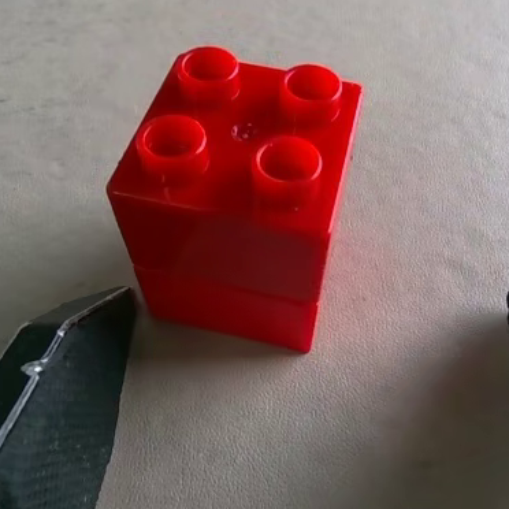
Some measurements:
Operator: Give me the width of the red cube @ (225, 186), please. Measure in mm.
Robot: 32 millimeters
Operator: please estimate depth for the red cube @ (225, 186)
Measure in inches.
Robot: 3.0 inches
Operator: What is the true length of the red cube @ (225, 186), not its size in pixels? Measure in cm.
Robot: 4.7 centimeters
